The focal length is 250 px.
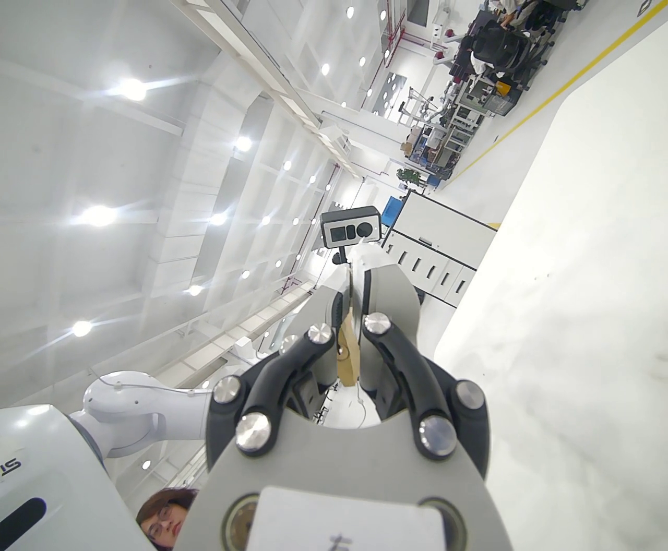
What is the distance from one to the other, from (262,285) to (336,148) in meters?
3.968

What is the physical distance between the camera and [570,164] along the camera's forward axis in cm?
35.5

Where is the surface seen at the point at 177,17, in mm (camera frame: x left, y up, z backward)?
(1745, 2645, -2422)

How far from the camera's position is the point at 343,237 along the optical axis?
0.284m

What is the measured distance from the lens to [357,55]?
5346 mm

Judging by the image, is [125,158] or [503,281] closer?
[503,281]

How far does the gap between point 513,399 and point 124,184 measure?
12.923 feet

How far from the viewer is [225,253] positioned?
16.195 ft

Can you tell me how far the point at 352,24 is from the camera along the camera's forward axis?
4.702 m

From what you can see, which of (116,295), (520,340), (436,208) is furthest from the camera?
(116,295)

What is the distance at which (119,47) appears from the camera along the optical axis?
2124mm

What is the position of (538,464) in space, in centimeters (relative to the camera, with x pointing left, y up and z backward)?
(-17.7, -17.9, -20.0)

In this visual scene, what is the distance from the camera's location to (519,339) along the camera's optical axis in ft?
1.004

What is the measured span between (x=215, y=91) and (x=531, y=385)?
4141 mm

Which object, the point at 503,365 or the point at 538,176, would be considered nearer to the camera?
the point at 503,365

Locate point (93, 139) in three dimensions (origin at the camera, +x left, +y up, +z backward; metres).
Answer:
(2.542, 1.263, -2.340)

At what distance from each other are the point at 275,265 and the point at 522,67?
19.723 feet

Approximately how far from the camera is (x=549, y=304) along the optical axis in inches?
11.04

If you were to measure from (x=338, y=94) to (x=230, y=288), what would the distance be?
5.097 meters

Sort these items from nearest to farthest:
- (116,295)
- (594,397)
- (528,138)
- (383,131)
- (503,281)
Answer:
(594,397) → (503,281) → (528,138) → (116,295) → (383,131)

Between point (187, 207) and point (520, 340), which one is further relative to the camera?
point (187, 207)

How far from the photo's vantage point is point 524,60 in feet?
9.719

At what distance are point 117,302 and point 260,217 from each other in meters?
2.895
